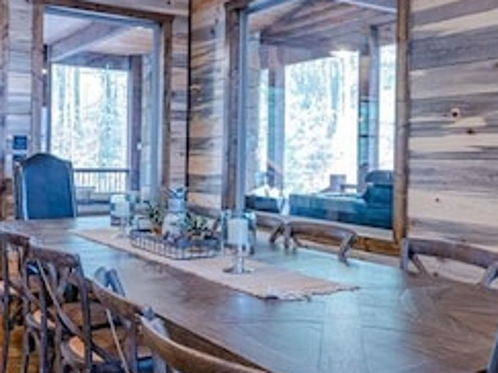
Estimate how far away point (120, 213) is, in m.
3.566
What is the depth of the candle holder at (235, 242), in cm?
234.2
